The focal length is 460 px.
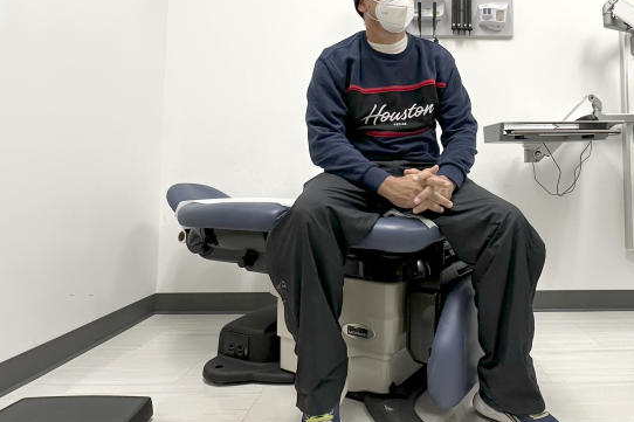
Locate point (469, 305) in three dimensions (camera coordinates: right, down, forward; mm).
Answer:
(394, 239, 1134)

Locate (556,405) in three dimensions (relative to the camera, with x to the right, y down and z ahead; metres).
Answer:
(0.63, 0.51, 1.14)

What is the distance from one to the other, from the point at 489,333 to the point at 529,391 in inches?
5.9

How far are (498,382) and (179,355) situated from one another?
3.68ft

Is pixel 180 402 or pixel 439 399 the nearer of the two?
pixel 439 399

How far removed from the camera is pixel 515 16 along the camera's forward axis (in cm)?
202

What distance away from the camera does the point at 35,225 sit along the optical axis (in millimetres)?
1542

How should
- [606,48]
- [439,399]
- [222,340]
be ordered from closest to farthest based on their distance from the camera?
[439,399] < [222,340] < [606,48]

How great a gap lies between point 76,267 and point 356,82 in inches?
44.9

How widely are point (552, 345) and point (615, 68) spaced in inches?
53.5

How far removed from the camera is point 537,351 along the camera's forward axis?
154 cm

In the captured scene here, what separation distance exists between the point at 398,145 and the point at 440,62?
0.31 meters

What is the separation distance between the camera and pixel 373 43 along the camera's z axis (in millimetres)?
1355

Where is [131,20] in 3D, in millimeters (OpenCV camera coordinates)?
(-730, -788, 1991)

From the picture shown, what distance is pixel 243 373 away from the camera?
1.47 meters

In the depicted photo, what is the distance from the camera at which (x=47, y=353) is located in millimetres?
1623

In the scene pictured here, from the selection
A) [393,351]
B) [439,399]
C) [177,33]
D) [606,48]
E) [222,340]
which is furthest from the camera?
[177,33]

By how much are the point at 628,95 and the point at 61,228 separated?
2.33 metres

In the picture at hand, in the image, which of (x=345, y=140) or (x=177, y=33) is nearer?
(x=345, y=140)

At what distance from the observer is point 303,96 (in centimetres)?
219

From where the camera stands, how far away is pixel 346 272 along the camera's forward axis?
1272 millimetres

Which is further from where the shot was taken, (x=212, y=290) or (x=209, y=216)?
(x=212, y=290)

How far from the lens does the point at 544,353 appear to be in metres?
1.51
